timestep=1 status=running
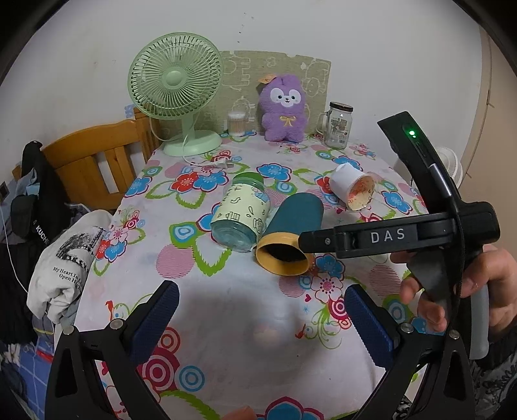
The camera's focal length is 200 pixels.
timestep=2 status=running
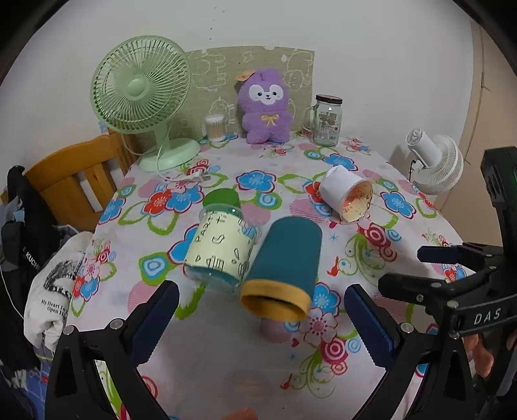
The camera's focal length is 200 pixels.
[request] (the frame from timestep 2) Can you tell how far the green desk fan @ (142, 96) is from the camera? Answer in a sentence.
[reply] The green desk fan @ (142, 96) appears at a camera distance of 262 mm.
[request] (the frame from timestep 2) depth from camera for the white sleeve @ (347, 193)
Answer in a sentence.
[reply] As far as I can tell, the white sleeve @ (347, 193) is 248 mm from the camera.
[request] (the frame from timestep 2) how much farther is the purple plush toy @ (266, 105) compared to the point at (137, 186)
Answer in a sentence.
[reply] Along the optical axis, the purple plush toy @ (266, 105) is offset behind the point at (137, 186) by 61 mm.
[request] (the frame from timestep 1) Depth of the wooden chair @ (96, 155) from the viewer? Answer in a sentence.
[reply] From the lens, the wooden chair @ (96, 155) is about 523 mm away.
